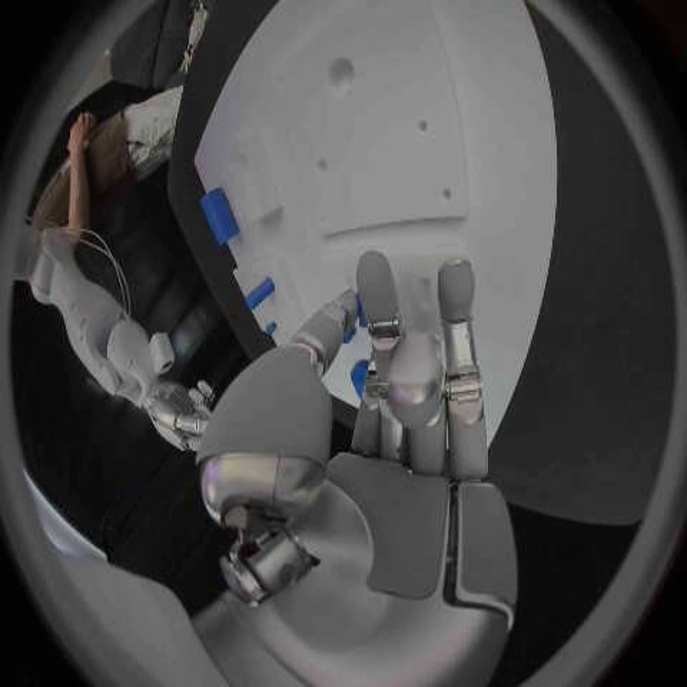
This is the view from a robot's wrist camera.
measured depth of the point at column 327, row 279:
17.7 centimeters
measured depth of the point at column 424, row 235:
10.8 centimeters
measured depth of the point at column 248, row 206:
14.9 centimeters
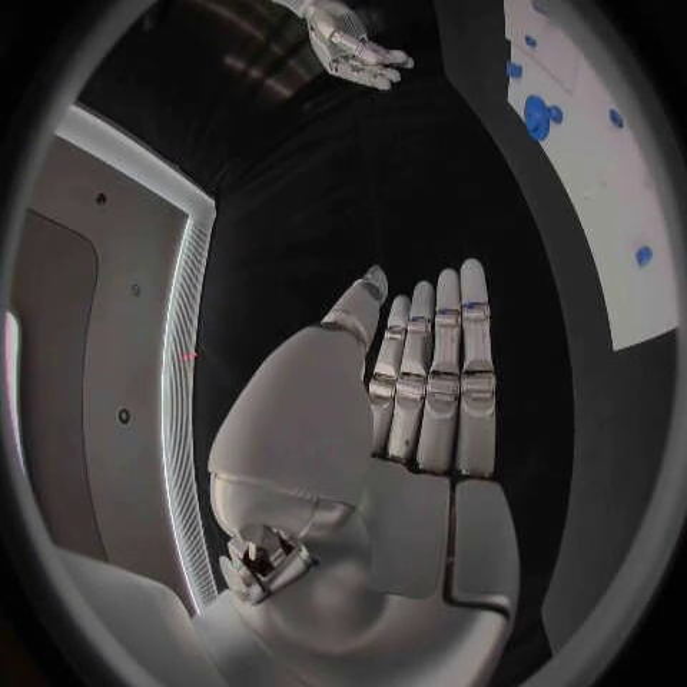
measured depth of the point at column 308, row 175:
86.2 centimeters
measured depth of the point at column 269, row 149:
104.1 centimeters
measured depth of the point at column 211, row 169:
97.0 centimeters
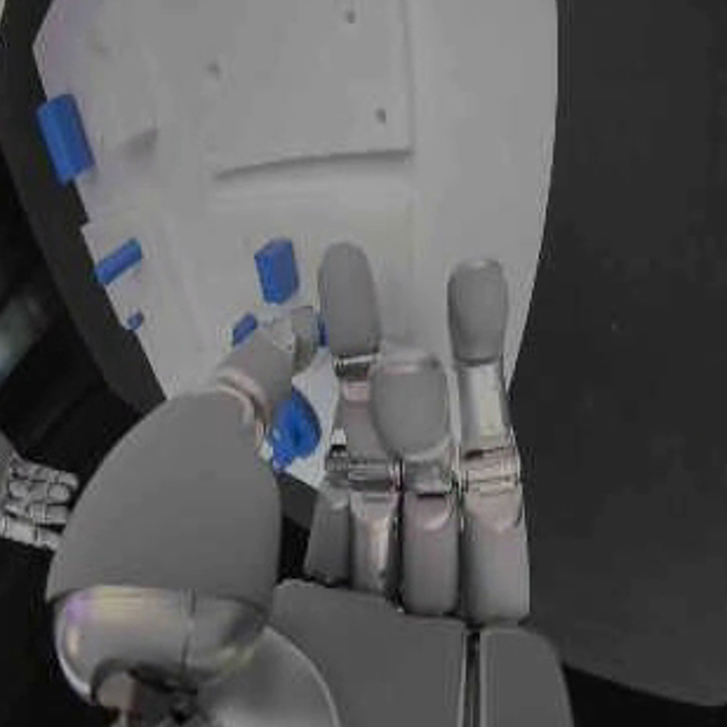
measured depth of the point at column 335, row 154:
12.4 centimeters
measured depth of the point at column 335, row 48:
9.6 centimeters
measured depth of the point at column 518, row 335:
13.2 centimeters
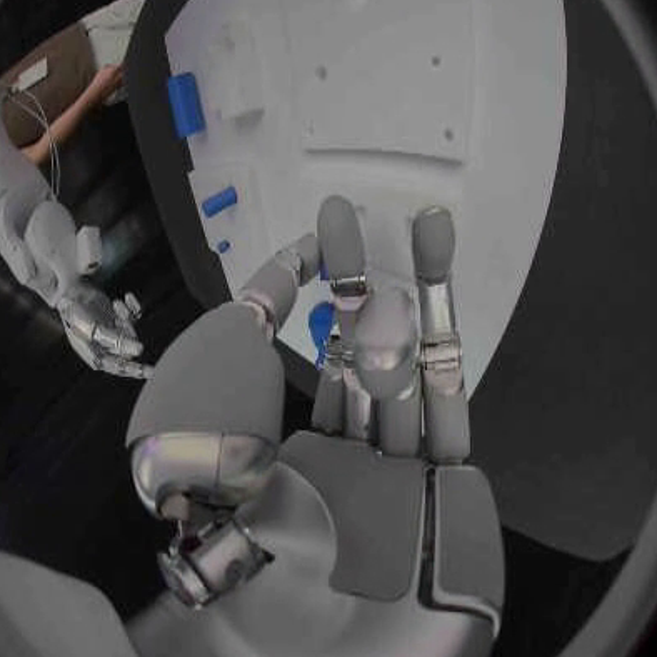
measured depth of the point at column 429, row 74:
7.7 centimeters
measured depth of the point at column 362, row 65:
9.0 centimeters
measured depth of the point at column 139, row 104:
25.9 centimeters
